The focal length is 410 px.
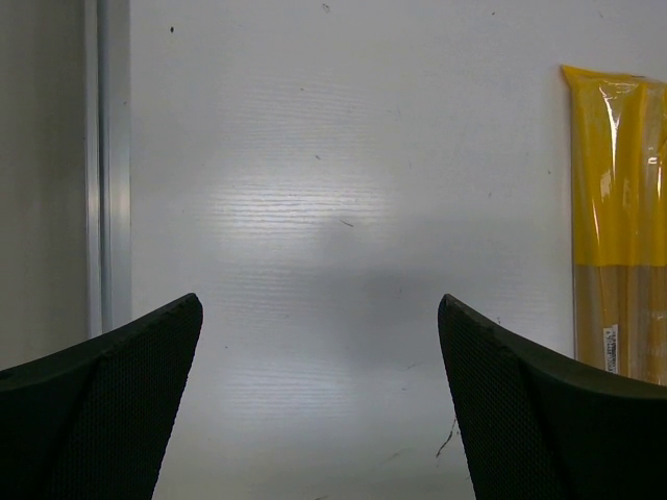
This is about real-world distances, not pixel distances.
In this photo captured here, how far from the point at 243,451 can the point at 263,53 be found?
12.69 inches

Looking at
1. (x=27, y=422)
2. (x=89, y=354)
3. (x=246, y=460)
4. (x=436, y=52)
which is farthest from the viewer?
(x=246, y=460)

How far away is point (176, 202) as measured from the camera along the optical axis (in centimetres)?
32.6

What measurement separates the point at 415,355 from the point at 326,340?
7.3cm

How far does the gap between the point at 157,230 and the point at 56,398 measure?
0.275 meters

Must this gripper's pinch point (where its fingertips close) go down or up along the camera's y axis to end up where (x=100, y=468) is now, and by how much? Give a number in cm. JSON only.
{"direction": "down", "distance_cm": 2.9}

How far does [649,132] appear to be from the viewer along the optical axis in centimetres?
29.1

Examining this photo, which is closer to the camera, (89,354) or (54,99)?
(89,354)

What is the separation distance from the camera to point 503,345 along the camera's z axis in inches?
3.72

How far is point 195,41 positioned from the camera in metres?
0.317

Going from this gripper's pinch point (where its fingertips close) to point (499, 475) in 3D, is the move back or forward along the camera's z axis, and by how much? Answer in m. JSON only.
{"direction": "back", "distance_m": 0.059}

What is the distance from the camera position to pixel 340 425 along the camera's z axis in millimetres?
337

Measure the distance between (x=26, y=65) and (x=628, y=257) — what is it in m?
0.486

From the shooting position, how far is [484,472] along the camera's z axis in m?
0.100

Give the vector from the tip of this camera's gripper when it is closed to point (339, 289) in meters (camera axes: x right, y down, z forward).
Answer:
(0.011, 0.012, 0.180)

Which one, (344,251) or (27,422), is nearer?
(27,422)

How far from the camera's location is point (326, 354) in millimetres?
333

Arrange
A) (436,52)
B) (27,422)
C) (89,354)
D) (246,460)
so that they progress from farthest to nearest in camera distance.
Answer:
(246,460) → (436,52) → (89,354) → (27,422)

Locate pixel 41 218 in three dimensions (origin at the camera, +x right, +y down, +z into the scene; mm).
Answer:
(-237, -29, 328)

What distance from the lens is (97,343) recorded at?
0.097 m

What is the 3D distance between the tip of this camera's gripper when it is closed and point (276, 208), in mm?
188

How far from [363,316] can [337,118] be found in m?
0.158

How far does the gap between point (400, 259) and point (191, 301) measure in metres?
0.217

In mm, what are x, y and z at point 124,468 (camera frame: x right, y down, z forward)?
(-49, 50, 95)

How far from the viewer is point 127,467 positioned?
0.314 feet

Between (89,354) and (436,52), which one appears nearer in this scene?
(89,354)

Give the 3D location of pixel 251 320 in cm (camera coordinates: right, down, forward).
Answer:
(-6.6, 5.4, 33.2)
